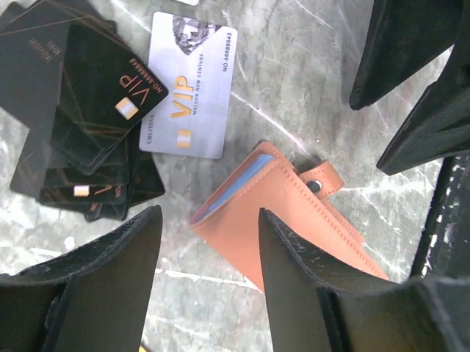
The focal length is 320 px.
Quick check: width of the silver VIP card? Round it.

around 4 centimetres

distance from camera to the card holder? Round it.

around 18 centimetres

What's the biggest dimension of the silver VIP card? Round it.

around 9 centimetres

